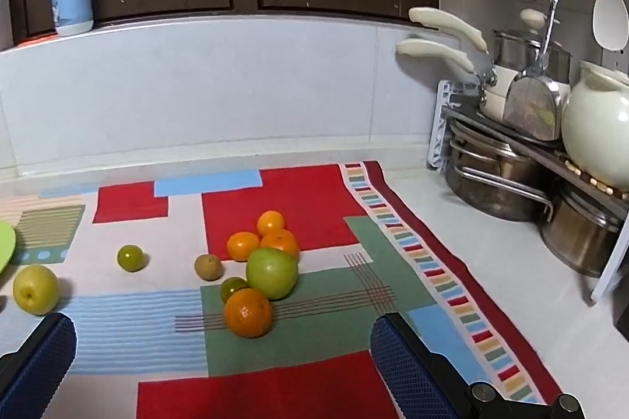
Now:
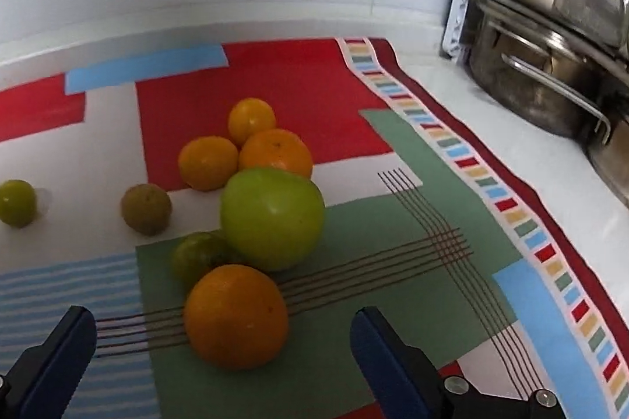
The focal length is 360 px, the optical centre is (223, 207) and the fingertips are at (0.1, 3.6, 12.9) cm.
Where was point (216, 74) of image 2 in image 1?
[254, 191]
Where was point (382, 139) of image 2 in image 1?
[354, 235]
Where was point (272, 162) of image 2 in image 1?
[275, 246]
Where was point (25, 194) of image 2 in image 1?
[138, 254]
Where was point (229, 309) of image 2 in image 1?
[243, 306]
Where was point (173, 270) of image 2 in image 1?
[220, 296]
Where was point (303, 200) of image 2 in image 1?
[285, 264]
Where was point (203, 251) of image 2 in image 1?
[234, 286]
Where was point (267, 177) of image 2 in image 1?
[268, 252]
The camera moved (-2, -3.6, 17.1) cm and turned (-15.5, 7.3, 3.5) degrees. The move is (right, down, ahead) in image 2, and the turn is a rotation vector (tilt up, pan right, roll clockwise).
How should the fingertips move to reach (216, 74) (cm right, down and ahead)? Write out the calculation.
Match in image 1: (254, 191)
Lens distortion: too large to triangulate
Depth by eye ~ 31.5 cm
Right of the camera ~ -0.6 cm
Down from the camera ~ -12.3 cm
Offset = (right, down, depth) - fingertips = (-0.6, -12.3, 31.5) - (0.1, 3.6, 12.9) = (-0.7, -15.9, 18.6) cm
Is that point where the fingertips would close? no
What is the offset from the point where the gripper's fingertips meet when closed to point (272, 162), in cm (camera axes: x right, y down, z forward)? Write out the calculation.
Match in image 1: (275, 246)
Lens distortion: small
Without the rotation = (275, 246) rotated by (15.5, -7.3, -3.5) degrees = (228, 146)
Shift in x = 228 - 272 = -44 px
Pixels from centre = 228 - 223 = 5 px
Depth = (focal length * move right - pixels from centre * move ahead) / shift = (360 * (-2) - 5 * 17.1) / (-44) = (-720 - 85.5) / (-44) = -805.5 / (-44) = 18.3 cm
Right of the camera = (x - centre x) * depth / focal length = (272 - 223) * 18.3 / 360 = 2.5 cm
Down from the camera = (y - centre y) * depth / focal length = (162 - 207) * 18.3 / 360 = -2.3 cm
Offset = (right, down, depth) - fingertips = (2.5, -2.3, 18.3) - (0.1, 3.6, 12.9) = (2.4, -5.9, 5.4) cm
Is that point where the fingertips would close? no
